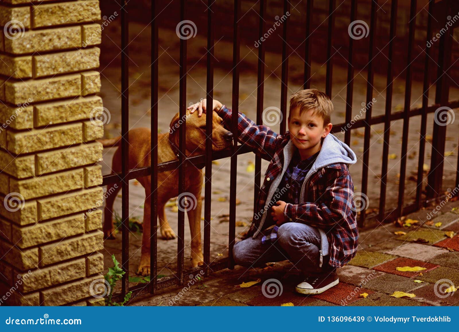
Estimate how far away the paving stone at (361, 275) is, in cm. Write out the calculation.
Edge pixels: (343, 267), (382, 275)
Actual size ≈ 27.9 cm
Size in pixels = √((382 − 343)² + (275 − 267)²) = 40 px
Focal length ≈ 570 px
Distance = focal length × actual size / size in pixels = 570 × 27.9 / 40 = 397.6 cm
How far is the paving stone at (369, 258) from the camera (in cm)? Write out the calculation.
Edge pixels: (348, 263), (396, 257)
Actual size ≈ 35.8 cm
Size in pixels = √((396 − 348)² + (263 − 257)²) = 48 px
Distance = focal length × actual size / size in pixels = 570 × 35.8 / 48 = 425.1 cm
